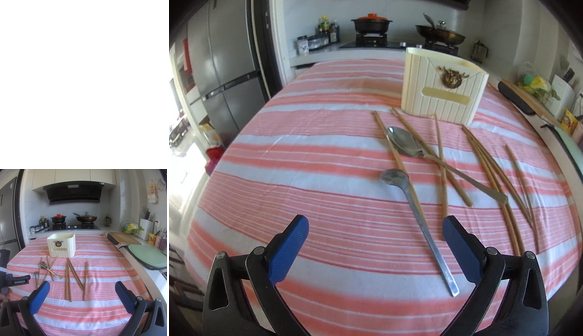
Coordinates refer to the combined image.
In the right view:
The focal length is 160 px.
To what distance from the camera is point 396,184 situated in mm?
193

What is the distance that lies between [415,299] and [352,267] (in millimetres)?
69

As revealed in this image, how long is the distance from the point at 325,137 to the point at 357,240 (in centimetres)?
17.3

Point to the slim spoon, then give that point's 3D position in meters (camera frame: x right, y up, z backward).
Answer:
[417, 219], at (0.047, -0.054, -0.166)

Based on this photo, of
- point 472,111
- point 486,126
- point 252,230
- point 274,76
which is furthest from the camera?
point 274,76

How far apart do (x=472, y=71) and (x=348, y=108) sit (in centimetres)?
24.9

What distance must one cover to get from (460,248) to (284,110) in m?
0.397

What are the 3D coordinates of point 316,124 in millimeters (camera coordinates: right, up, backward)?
(-106, 84, -270)

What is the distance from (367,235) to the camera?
0.508 ft

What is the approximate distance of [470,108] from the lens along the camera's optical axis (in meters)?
0.254

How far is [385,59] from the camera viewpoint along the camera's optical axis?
0.589 m

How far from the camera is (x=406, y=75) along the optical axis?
0.823 feet

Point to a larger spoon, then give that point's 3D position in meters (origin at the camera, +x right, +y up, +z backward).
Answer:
[407,143], at (0.047, 0.039, -0.224)

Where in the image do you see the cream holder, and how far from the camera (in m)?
(443, 85), 0.233 m

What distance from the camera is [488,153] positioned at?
235 mm

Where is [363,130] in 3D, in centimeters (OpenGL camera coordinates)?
(-1.9, 6.7, -26.0)

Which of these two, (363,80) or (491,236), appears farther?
(363,80)

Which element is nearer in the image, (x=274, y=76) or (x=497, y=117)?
(x=497, y=117)

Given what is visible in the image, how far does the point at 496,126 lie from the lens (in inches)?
11.69

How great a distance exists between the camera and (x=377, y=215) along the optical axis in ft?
0.557

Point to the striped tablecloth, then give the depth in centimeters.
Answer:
(298,160), 21.7 centimeters
